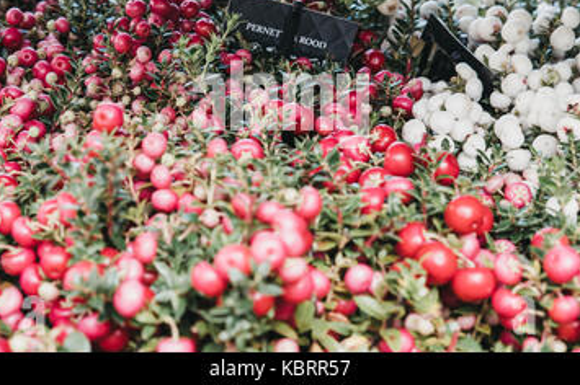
I want to know how far the plant label stake seen at (293,28) is from the camera. Roughly is fine. Answer in a sentence. -> In camera coordinates, the plant label stake seen at (293,28) has a depth of 23 inches.
I want to know how far the point at (531,209) is from the camera. Roughly is fine. Answer in a sentence. -> In camera coordinates, the point at (531,209) has a depth of 19 inches.
I want to know how far the point at (147,167) is from the camera. Roughly is fine. Answer in a sentence. -> In camera coordinates, the point at (147,167) has a depth of 18 inches.
I want to know how far the point at (536,132) is from the camera. Roughly is fine. Answer in a sentence. -> In camera coordinates, the point at (536,132) has a depth of 22 inches.
I want to know how far the point at (484,90) is from the camera. Roughly is fine. Answer in a sentence. -> In camera coordinates, the point at (484,90) has a depth of 23 inches.
Say how far the plant label stake seen at (293,28) is from the point at (147,167). Roughly is fine. Answer in a sentence. -> From the plant label stake seen at (293,28) to the point at (147,167) it is 7 inches.
